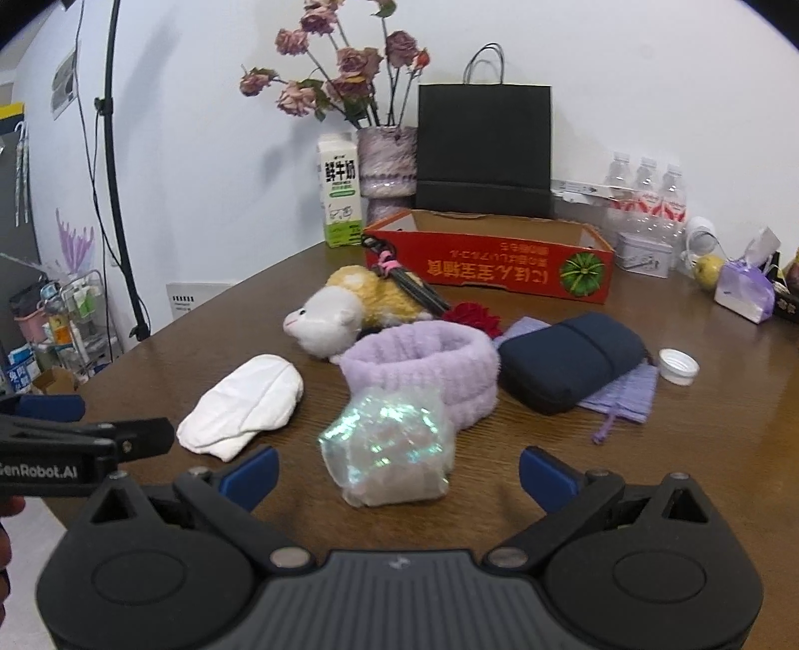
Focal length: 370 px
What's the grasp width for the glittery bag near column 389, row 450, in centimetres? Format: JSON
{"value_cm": 6.2}
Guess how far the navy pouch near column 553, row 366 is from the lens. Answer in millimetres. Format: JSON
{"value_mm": 240}
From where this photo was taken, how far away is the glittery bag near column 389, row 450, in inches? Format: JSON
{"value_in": 6.3}
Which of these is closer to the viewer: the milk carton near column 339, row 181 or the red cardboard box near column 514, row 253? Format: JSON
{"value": "red cardboard box"}
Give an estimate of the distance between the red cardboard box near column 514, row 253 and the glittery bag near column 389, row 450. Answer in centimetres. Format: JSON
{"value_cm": 34.5}
